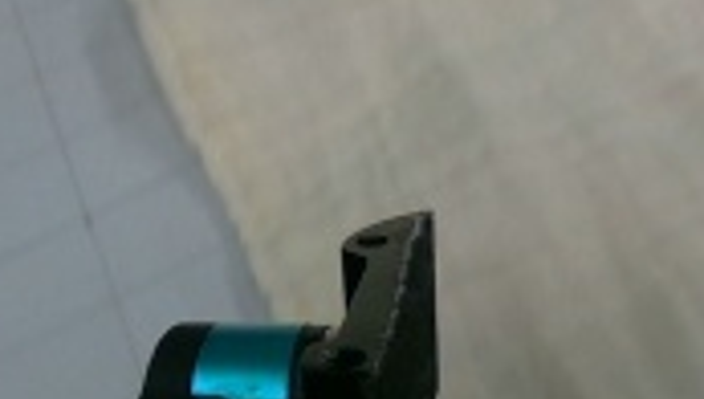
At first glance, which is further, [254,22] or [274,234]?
[254,22]

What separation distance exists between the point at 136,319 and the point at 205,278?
0.013m

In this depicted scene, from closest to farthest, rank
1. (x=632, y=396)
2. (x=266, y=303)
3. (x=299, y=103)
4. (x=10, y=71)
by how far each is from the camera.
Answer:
1. (x=632, y=396)
2. (x=266, y=303)
3. (x=299, y=103)
4. (x=10, y=71)

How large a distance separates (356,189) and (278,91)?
2.9 cm

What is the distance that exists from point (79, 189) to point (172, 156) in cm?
1.8

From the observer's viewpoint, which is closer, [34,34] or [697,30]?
[697,30]

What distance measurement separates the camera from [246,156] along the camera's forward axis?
0.165m

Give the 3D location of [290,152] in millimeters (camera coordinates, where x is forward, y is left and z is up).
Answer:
(163, 10, 8)

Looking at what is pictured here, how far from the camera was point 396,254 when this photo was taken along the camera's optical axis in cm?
9.0

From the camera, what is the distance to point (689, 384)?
4.74 inches

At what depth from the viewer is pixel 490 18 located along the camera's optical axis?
0.169 meters

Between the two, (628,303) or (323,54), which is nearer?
(628,303)

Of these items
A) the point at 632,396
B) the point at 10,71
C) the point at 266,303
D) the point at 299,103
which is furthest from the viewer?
the point at 10,71

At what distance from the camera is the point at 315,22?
0.179 metres

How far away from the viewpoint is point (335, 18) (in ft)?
0.587

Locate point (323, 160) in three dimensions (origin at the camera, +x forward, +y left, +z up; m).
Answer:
(0.160, 0.004, 0.007)

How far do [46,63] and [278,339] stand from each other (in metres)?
0.128

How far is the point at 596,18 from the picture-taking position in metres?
0.163

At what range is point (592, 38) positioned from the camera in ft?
0.525

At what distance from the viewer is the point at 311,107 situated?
0.168m

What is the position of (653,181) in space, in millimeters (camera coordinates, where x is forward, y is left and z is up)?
(140, -50, 3)

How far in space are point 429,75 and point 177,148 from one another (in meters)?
0.048
